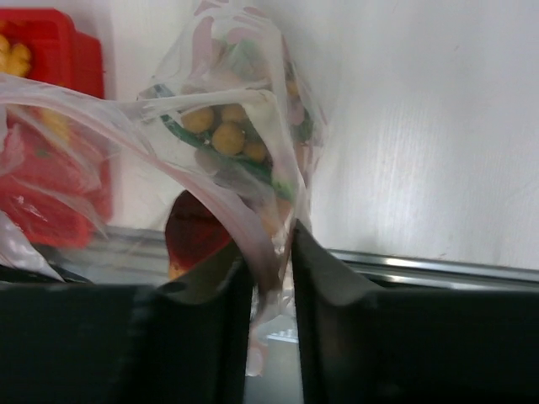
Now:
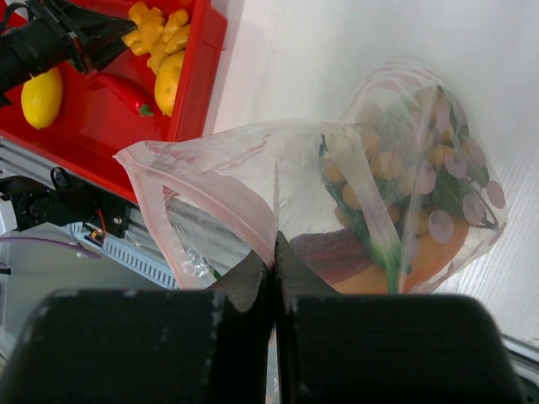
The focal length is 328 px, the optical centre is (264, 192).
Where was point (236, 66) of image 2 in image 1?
[123, 85]
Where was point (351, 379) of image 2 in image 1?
on the gripper
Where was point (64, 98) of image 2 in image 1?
out of view
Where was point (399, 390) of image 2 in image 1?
on the gripper
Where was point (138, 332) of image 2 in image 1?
on the gripper
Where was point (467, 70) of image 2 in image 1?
[333, 45]
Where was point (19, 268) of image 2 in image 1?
out of view
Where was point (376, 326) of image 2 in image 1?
on the gripper
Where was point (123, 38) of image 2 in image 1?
out of view
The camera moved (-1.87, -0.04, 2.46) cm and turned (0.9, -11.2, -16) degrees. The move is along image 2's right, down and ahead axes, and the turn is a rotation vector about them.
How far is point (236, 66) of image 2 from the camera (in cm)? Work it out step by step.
Same point in image 1: (123, 85)
Lens distortion: small
Corrected for the turn = (123, 85) rotated by (-0.9, 11.2, 16) degrees = (225, 72)
Shift in x = 225 - 236 = -11 px
Pixels from centre = 225 - 264 = -39 px
Depth = (focal length * move right - pixels from centre * move ahead) / shift = (328 * (-1.87) - (-39) * 2.46) / (-11) = (-613.36 - (-95.94)) / (-11) = -517.42 / (-11) = 47.0 cm
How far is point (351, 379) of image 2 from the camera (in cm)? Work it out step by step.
Same point in image 1: it moves with the camera, so can't triangulate
Depth by eye: about 2.8 cm
